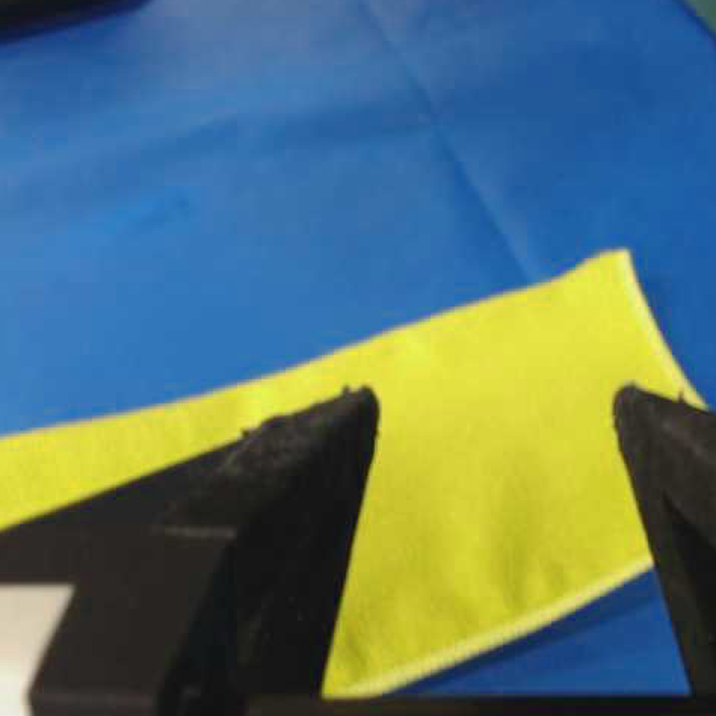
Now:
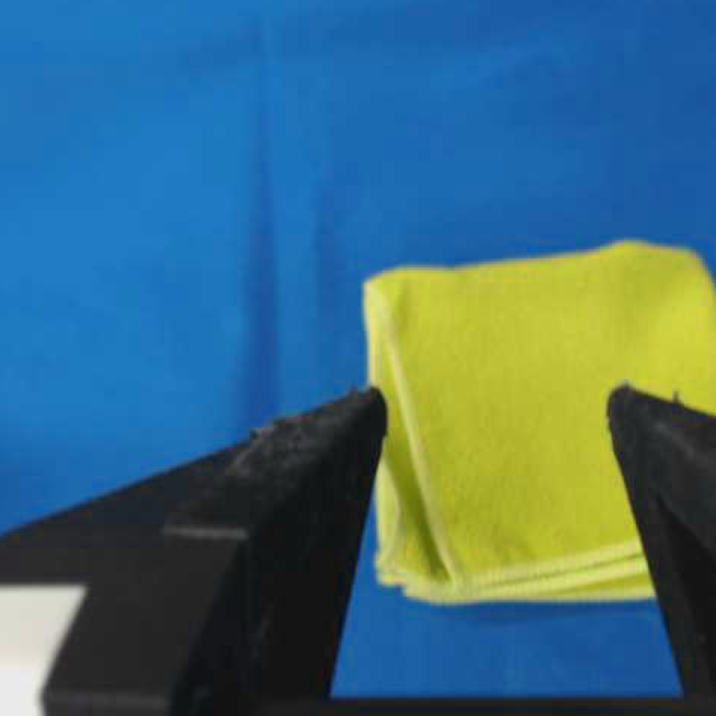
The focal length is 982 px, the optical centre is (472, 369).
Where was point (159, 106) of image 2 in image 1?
out of view
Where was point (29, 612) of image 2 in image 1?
on the gripper
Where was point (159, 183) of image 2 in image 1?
out of view
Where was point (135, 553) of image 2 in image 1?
on the gripper
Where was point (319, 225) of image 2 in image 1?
out of view
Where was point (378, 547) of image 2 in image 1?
out of view
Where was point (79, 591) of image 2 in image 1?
on the gripper
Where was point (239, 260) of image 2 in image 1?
out of view
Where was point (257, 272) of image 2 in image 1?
out of view
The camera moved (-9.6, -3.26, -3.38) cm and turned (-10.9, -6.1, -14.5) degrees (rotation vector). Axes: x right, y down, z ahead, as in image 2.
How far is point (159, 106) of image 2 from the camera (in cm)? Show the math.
In image 1: out of view, so can't triangulate
Estimated depth ≈ 50.4 cm
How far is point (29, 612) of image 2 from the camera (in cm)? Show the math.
In image 1: it moves with the camera, so can't triangulate
Estimated depth ≈ 7.8 cm
